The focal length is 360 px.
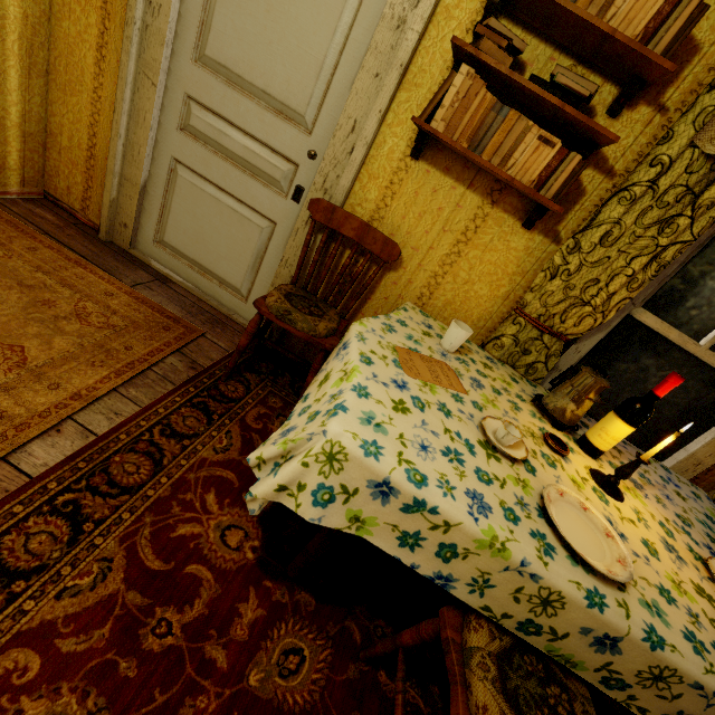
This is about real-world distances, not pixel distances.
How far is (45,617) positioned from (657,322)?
2.79 meters

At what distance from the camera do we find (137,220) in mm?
2555

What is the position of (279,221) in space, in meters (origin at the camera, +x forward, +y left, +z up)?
(2.28, 0.50, 0.87)

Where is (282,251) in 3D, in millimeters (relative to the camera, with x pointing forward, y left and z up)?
(2355, 497, 696)

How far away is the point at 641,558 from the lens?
116cm

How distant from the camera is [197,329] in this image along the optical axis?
2330 mm

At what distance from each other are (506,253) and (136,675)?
2.26 meters

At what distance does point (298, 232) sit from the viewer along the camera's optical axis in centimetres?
222

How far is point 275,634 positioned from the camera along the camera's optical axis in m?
1.27

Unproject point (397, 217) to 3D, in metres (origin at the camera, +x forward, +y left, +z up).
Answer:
(2.02, -0.22, 0.79)

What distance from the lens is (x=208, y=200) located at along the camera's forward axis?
7.74ft

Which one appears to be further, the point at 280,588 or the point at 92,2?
the point at 92,2

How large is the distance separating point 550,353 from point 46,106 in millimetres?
3530

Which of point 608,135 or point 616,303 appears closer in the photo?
point 608,135

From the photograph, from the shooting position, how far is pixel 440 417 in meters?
1.23

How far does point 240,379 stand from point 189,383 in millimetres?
303

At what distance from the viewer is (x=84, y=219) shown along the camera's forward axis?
264 cm

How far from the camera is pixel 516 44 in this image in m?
1.46

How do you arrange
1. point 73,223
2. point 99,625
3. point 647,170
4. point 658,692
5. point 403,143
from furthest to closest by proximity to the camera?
point 73,223 → point 403,143 → point 647,170 → point 99,625 → point 658,692

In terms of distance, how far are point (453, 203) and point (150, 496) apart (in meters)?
1.98

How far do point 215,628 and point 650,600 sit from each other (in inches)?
52.9

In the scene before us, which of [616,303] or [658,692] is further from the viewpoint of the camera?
[616,303]

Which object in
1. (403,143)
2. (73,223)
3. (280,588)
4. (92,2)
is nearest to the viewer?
(280,588)
